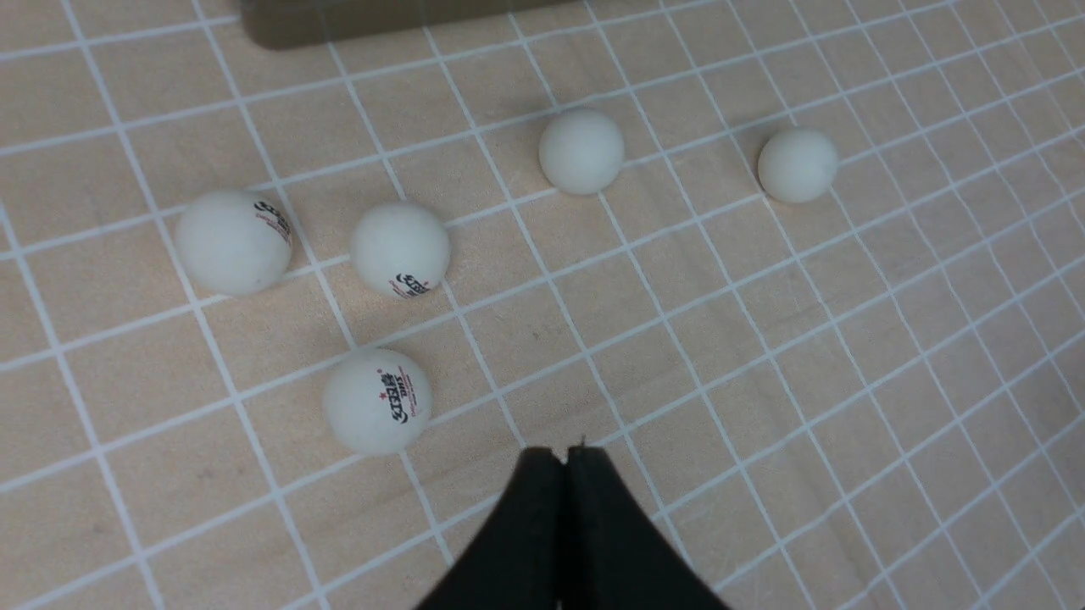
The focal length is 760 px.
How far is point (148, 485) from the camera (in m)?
0.28
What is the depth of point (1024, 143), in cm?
53.6
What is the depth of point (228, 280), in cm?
28.0
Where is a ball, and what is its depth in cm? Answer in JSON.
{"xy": [231, 235], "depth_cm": 27.5}
